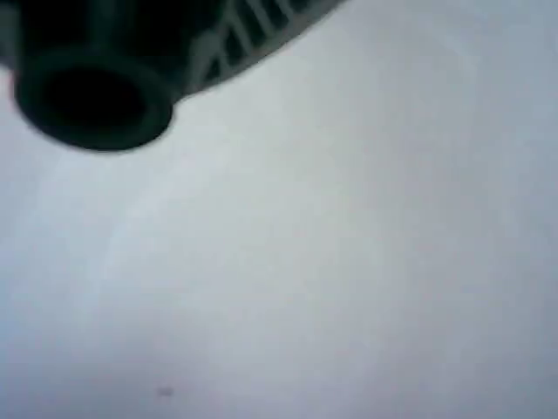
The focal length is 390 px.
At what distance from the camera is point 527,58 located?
0.158m

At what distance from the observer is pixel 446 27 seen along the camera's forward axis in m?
0.153

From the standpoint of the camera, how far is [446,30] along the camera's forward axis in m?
0.154

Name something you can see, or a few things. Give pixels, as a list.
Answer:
- black sleeve [91, 100]

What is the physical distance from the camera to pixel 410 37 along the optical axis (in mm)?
155
